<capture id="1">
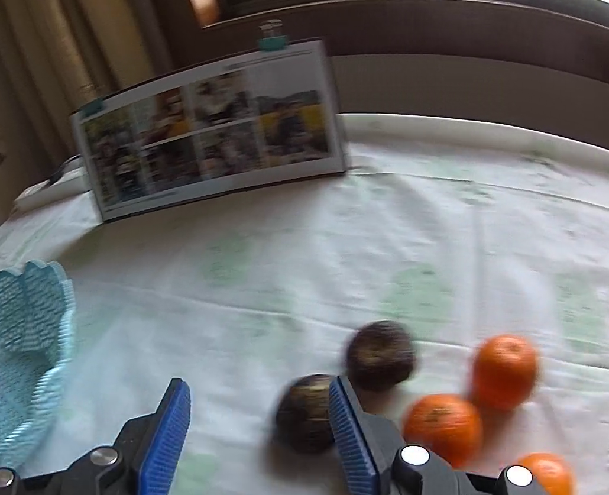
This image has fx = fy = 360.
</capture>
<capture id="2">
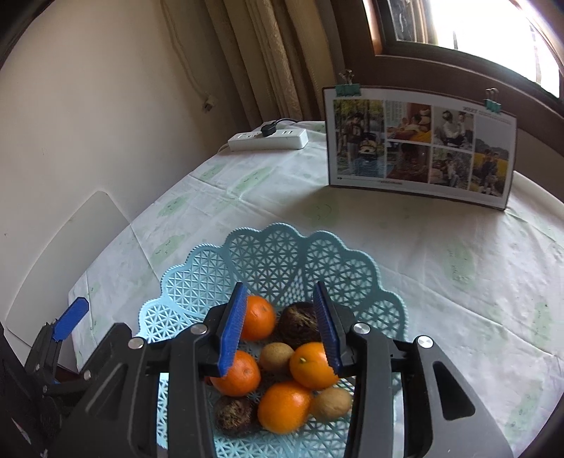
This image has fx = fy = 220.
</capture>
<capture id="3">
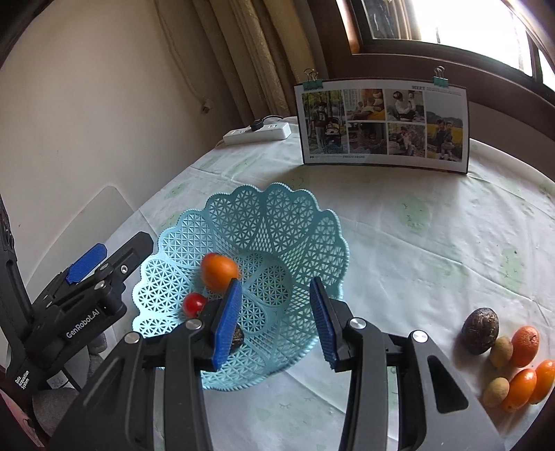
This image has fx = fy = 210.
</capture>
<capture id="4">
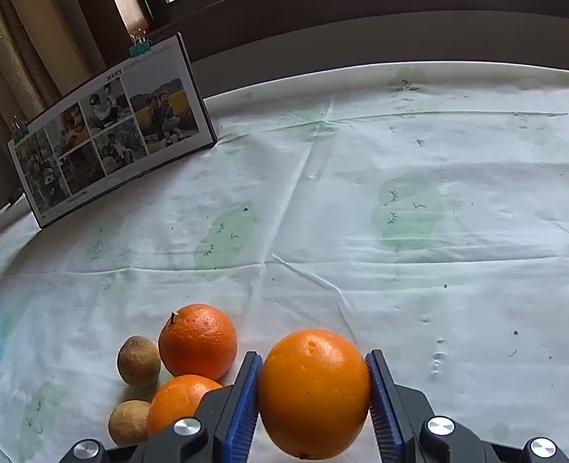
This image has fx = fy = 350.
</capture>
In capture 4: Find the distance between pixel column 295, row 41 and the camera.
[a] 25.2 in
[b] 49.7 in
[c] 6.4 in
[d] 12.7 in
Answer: [a] 25.2 in
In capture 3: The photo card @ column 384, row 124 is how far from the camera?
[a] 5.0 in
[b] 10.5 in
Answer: [b] 10.5 in
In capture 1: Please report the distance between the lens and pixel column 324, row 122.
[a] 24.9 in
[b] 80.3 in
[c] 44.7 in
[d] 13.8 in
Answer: [d] 13.8 in
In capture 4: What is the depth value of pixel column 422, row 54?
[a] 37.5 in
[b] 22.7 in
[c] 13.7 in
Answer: [b] 22.7 in
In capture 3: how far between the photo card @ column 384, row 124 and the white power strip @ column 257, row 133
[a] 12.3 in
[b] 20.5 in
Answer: [a] 12.3 in
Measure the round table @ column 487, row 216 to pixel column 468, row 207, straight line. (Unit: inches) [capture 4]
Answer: 0.5 in
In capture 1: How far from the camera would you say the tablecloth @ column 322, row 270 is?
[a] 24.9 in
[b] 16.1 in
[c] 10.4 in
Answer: [c] 10.4 in
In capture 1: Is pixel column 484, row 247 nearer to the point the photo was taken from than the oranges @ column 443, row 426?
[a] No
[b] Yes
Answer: [a] No
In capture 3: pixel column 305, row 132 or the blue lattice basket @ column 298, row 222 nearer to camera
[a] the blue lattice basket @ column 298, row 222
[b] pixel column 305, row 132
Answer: [a] the blue lattice basket @ column 298, row 222
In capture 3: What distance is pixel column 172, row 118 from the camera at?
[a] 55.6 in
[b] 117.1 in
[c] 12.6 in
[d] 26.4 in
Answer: [d] 26.4 in
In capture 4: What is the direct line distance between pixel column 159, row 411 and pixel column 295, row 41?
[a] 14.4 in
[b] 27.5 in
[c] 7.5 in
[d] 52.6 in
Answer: [b] 27.5 in
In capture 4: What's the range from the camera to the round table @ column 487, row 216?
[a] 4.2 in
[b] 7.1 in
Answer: [b] 7.1 in
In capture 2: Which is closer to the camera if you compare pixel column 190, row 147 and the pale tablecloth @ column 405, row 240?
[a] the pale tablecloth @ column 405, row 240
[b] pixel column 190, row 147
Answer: [a] the pale tablecloth @ column 405, row 240
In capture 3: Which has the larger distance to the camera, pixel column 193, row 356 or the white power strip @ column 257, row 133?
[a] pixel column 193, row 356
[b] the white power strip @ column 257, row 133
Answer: [b] the white power strip @ column 257, row 133
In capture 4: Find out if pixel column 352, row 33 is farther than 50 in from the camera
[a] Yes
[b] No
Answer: [b] No
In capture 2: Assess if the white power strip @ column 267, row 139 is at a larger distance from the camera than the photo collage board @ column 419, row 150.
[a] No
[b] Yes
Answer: [b] Yes
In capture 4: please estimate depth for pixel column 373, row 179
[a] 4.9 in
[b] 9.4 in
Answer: [b] 9.4 in
